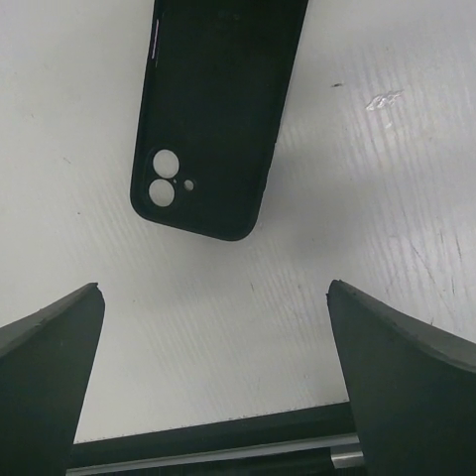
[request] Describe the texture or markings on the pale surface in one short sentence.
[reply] It has faint streaky lines, with a few small scuffs and dark specks.
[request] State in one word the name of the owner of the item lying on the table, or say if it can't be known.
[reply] Unknown
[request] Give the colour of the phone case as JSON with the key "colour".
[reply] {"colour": "black"}
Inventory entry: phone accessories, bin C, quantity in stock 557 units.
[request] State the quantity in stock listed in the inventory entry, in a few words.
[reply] 557 units
[request] Still short of the phone case near (216, 129) after the jaws advance 7 centimetres straight ahead? True or false?
[reply] True
